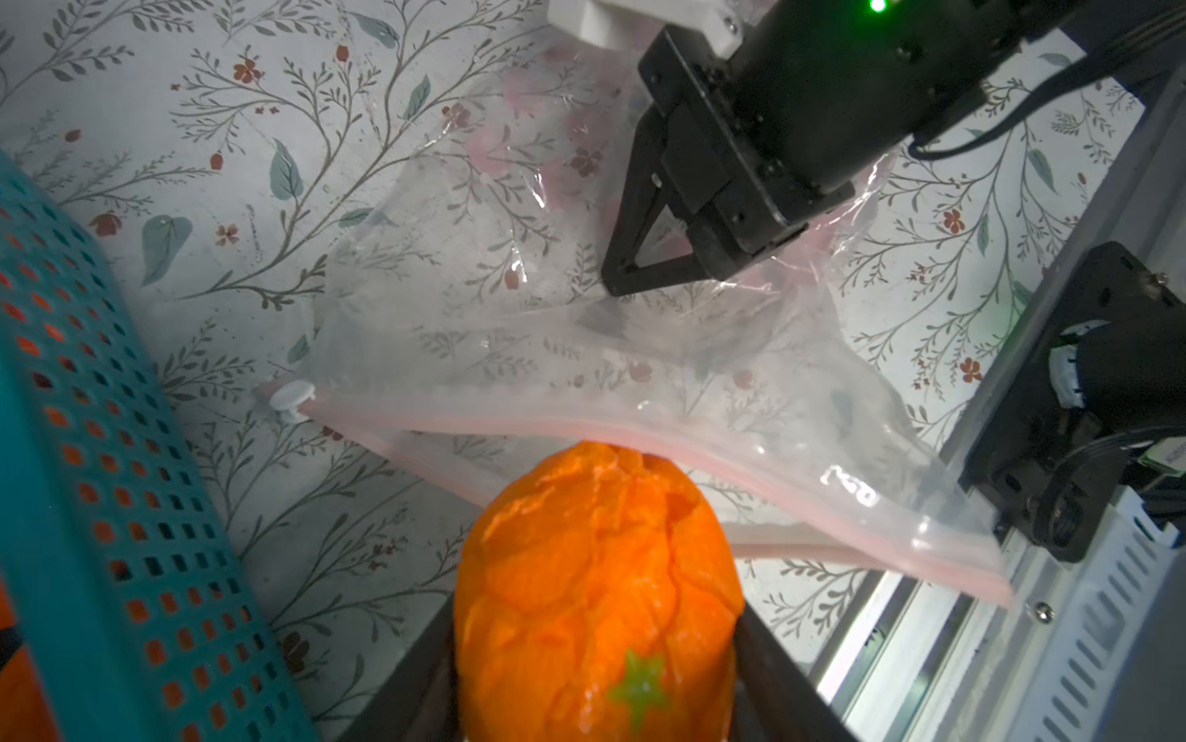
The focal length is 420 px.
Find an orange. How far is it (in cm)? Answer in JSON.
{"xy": [599, 606], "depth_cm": 6.9}
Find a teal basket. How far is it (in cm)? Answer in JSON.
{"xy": [167, 637], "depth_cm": 11.4}
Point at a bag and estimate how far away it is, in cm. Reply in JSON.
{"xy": [479, 359], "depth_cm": 20.3}
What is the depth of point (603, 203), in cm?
23.2
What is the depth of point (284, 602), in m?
0.17
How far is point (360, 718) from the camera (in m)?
0.06
